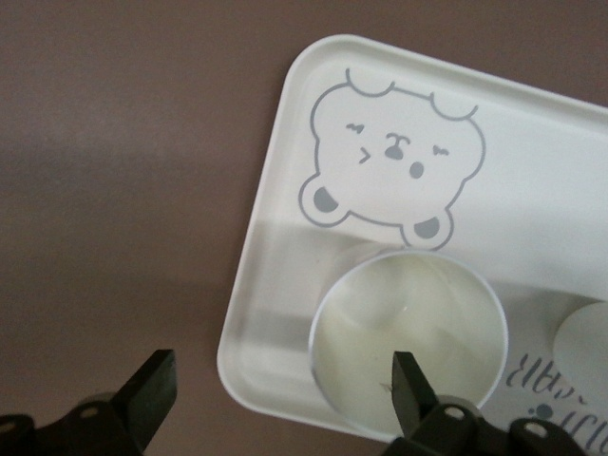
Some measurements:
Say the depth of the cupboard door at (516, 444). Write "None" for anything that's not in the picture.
None

Give a pixel on the tray, and its distance along the optical axis in cm. Write "None" for anything that's not in the picture.
(286, 190), 21.4 centimeters

What is the distance between the camera and the spot at (576, 217)?
21.9 centimeters

From where this photo was taken, how far away is the spot at (555, 292)?
22.4 centimeters

